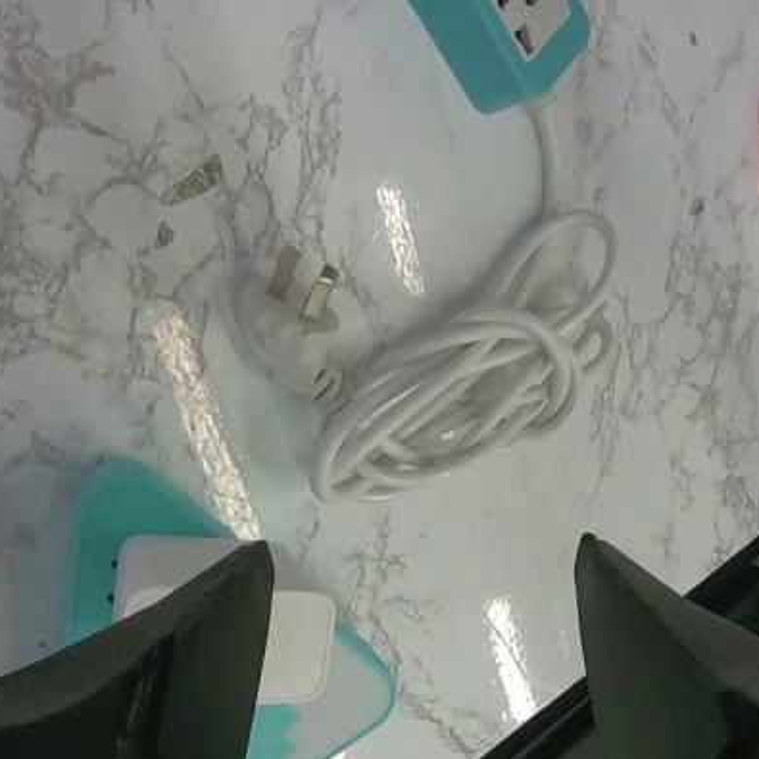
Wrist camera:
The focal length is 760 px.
Q1. Would you be wrong to say the teal power strip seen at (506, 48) is in neither the centre nor the right of the picture?
A1. yes

Q2. If the camera were rotated 180 degrees about its viewing axis, would the white plug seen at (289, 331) appear to the right of the gripper?
A2. yes

Q3. Which image direction, right or left, takes a centred tool away from the teal power strip?
A3. left

